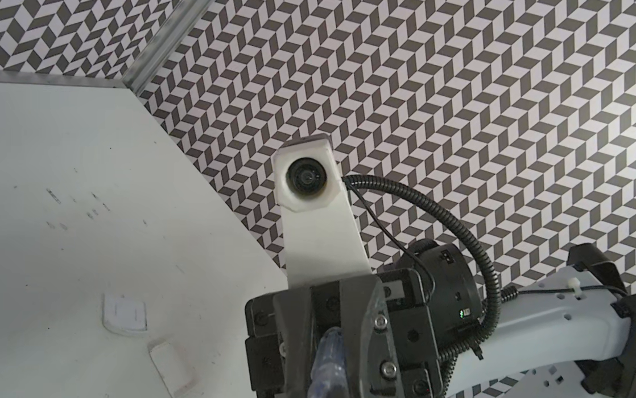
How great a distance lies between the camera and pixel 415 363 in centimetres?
21.1

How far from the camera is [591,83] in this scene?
65.9 cm

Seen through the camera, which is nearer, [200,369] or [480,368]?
[480,368]

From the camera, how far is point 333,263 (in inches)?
8.93

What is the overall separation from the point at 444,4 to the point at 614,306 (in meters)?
0.496

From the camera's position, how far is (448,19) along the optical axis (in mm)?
666

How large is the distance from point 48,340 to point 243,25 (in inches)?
22.88

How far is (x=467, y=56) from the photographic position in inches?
26.61

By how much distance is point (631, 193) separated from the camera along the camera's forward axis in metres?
0.690

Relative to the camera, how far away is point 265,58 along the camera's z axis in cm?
72.4

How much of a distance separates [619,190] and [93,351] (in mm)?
823

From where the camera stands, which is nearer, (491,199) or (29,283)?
(29,283)

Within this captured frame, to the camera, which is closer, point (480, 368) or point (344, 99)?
point (480, 368)

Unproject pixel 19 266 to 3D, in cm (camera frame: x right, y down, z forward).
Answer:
(-27.6, 5.9, 34.4)

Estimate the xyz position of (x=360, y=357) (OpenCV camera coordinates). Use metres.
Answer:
(0.017, 0.061, 0.160)

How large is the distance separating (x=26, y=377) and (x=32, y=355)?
1.7cm

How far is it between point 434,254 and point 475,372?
0.140 m

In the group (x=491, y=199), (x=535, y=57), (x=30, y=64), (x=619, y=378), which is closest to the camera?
(x=619, y=378)

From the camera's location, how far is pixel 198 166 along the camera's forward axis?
792 mm

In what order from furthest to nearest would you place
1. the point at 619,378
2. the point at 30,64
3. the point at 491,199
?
the point at 491,199
the point at 30,64
the point at 619,378

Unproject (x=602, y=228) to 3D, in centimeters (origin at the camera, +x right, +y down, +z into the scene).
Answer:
(50.8, 4.6, 71.0)

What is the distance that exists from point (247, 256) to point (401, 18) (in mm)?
478

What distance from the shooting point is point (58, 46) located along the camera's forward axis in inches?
20.97
